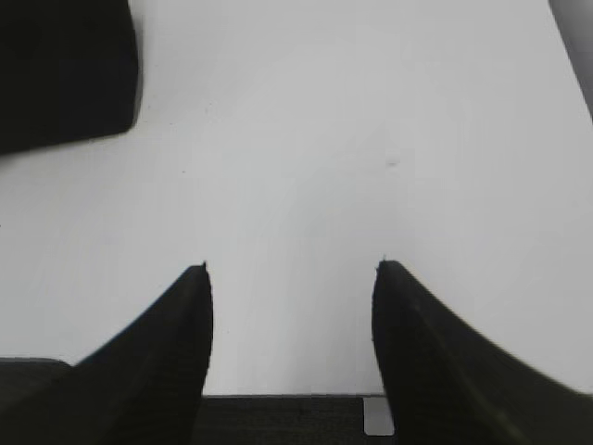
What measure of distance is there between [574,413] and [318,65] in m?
0.392

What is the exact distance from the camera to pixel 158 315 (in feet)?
0.296

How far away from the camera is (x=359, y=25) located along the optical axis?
0.439 m

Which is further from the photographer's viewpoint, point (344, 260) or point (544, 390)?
point (344, 260)

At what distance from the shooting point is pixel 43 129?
1.214 feet

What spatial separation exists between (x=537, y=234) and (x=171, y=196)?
0.280 m

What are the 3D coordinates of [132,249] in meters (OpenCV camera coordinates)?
(-0.126, 0.033, 0.344)

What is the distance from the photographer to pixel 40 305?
1.076 feet

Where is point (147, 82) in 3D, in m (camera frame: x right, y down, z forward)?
(-0.138, -0.113, 0.417)

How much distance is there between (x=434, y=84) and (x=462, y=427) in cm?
37.8

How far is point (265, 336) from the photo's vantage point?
31.2cm

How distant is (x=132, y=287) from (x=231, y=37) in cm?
25.2

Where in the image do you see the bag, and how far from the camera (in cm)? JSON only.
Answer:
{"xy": [65, 69], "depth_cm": 33.6}

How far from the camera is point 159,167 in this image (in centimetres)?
37.6

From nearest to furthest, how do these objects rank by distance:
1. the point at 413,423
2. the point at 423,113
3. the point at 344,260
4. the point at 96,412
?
the point at 96,412
the point at 413,423
the point at 344,260
the point at 423,113

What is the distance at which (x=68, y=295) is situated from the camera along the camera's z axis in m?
0.330

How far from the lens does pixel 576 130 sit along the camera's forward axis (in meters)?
0.378

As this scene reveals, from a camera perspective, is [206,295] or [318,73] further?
[318,73]
